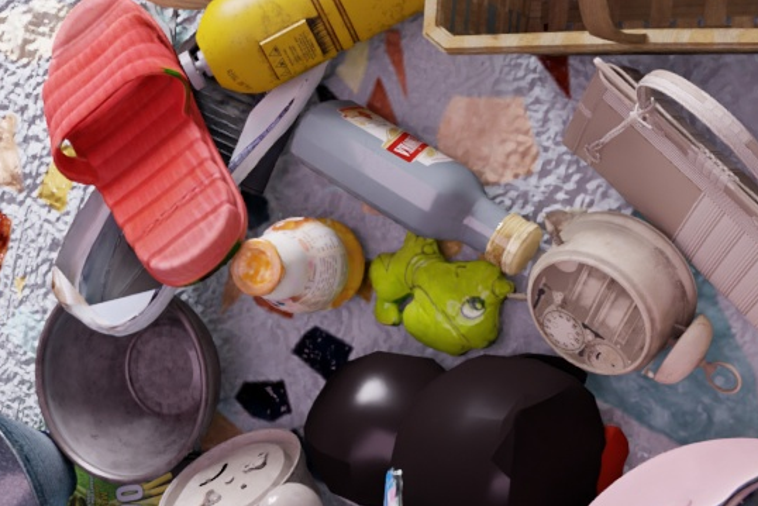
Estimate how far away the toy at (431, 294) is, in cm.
83.0
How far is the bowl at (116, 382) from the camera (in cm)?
91.8
